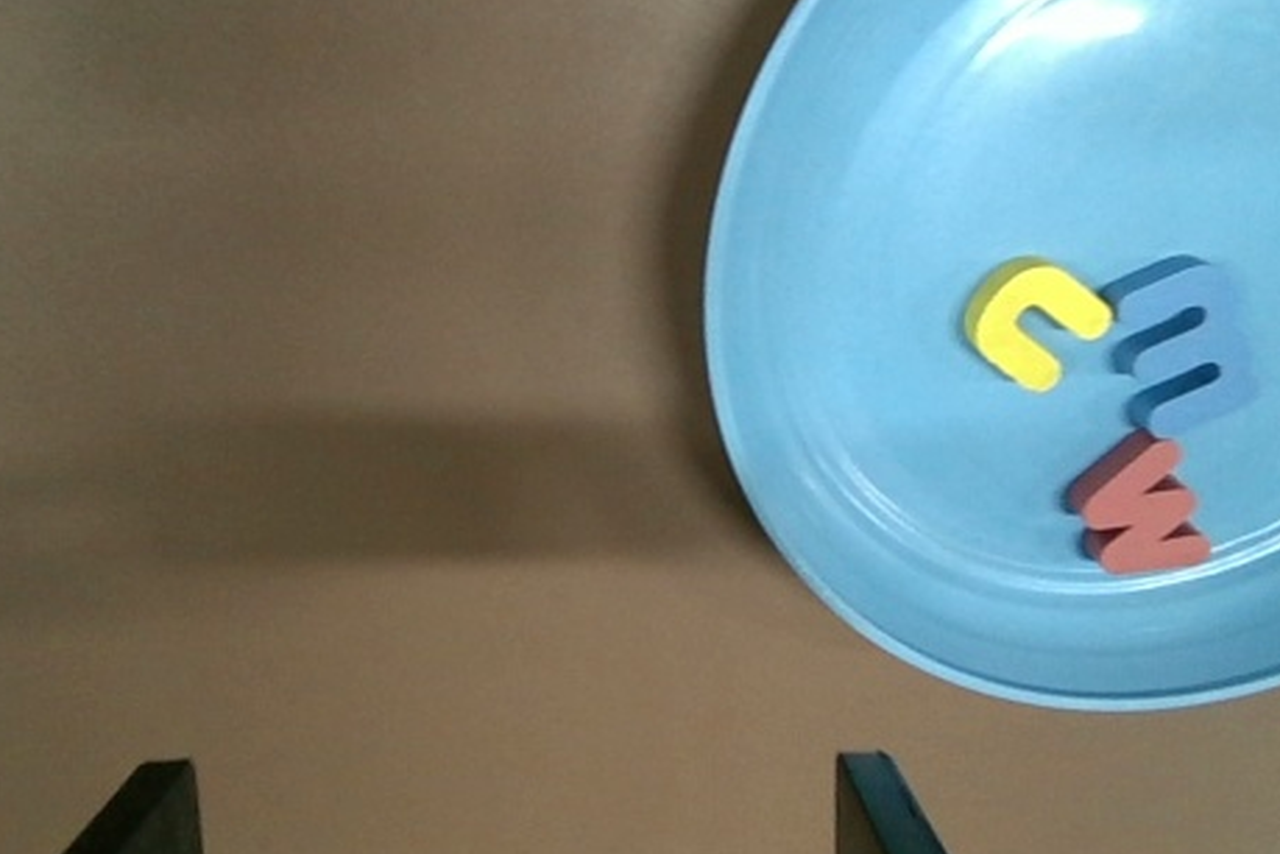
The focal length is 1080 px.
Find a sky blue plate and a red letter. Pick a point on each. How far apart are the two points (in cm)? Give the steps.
Sky blue plate: at (893, 12), depth ≈ 19.2 cm
Red letter: at (1141, 506), depth ≈ 23.5 cm
Difference in the image plane ≈ 11.4 cm
Depth difference = 23.5 - 19.2 = 4.3 cm
Total distance = sqrt(difference in the image plane^2 + depth difference^2) = sqrt(11.4^2 + 4.3^2) = 12.2 cm
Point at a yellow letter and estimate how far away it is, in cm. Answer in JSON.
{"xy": [999, 305], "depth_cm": 21.5}
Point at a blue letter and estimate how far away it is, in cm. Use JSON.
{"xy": [1178, 341], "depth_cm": 22.0}
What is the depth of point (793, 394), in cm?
21.9
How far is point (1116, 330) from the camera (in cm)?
22.4
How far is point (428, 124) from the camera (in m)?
0.21
